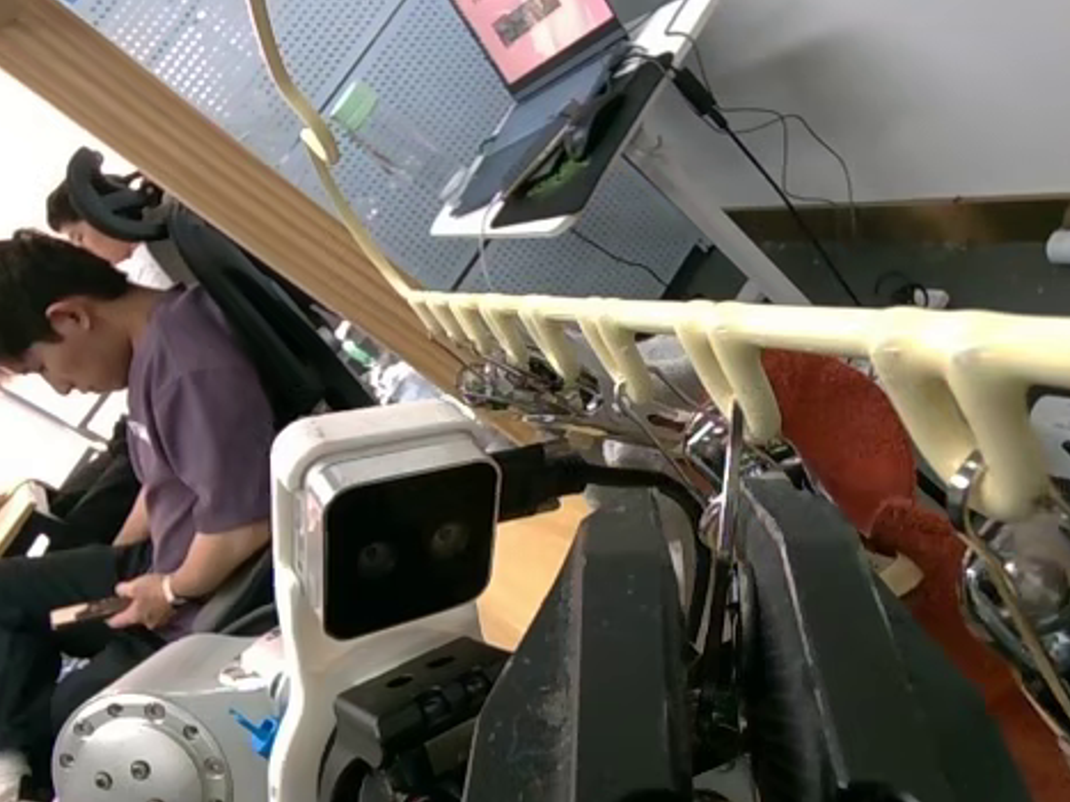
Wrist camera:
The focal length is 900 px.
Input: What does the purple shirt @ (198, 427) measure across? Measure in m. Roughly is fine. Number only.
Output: 0.20
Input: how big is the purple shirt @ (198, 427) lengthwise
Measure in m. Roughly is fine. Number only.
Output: 0.32
